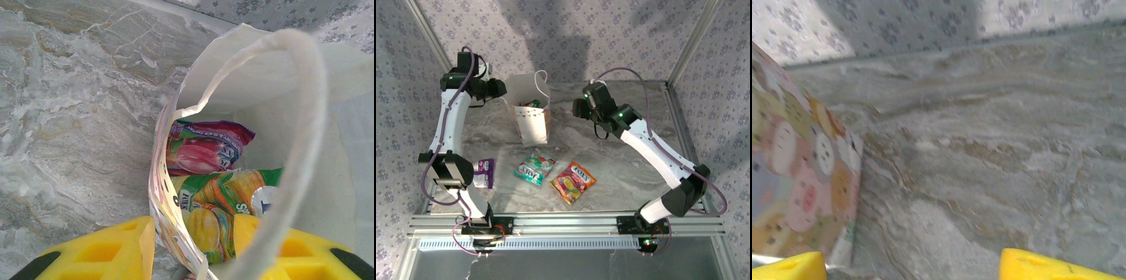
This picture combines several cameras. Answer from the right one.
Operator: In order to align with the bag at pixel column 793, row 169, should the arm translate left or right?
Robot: Looks like left.
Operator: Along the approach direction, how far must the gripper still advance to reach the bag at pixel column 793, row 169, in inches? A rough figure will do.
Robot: 6 in or so.
